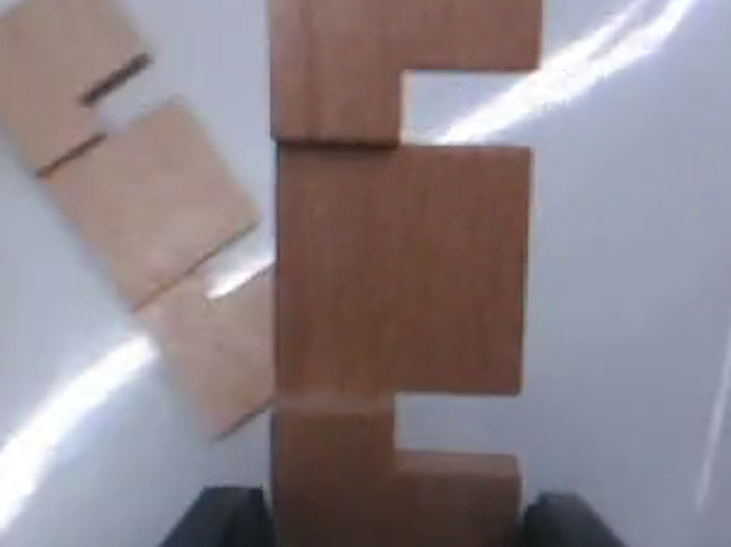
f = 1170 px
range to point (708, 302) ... 19 cm
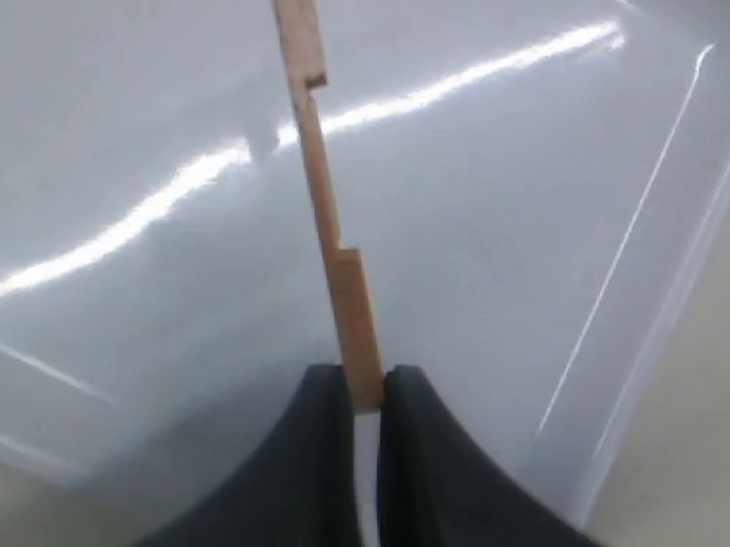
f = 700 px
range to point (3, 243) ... 17 cm
